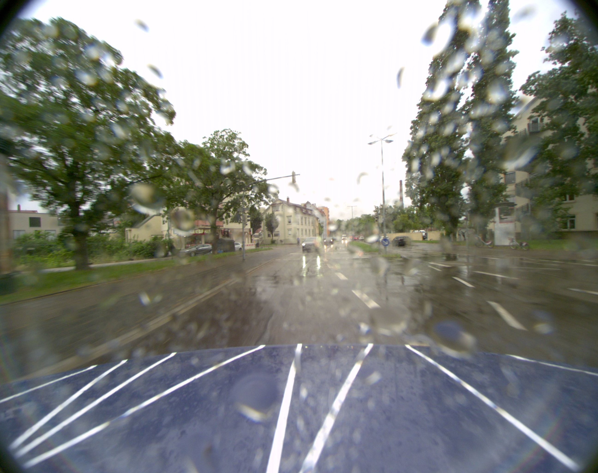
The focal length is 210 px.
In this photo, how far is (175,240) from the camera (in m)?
32.4

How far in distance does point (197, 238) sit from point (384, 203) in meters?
61.4

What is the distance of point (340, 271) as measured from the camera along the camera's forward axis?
1012 cm

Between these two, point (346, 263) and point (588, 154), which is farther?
point (588, 154)

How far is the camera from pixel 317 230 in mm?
76682

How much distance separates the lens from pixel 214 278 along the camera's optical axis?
340 inches

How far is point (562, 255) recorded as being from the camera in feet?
45.3

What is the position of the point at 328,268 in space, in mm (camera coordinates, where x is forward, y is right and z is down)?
(11395, 1520, 1600)

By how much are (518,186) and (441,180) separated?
18.6 meters

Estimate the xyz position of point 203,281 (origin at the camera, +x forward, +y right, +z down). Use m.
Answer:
(8.19, -3.75, 1.65)

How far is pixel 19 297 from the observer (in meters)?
5.97

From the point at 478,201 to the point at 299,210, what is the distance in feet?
133

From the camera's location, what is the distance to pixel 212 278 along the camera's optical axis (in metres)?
8.64

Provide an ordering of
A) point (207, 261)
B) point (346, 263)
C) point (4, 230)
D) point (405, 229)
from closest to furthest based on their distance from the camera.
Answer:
point (4, 230) < point (346, 263) < point (207, 261) < point (405, 229)

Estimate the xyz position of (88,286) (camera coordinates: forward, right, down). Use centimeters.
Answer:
(710, -716, 162)

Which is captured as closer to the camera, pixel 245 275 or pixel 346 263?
pixel 245 275

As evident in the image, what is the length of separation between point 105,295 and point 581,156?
3693 centimetres

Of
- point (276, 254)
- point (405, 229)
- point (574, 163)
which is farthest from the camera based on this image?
point (405, 229)

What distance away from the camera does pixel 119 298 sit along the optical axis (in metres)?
5.99

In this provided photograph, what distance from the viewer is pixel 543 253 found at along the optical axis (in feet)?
49.0

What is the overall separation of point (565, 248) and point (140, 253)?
129ft

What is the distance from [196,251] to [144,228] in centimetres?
1719

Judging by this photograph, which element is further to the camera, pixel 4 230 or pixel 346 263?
pixel 346 263
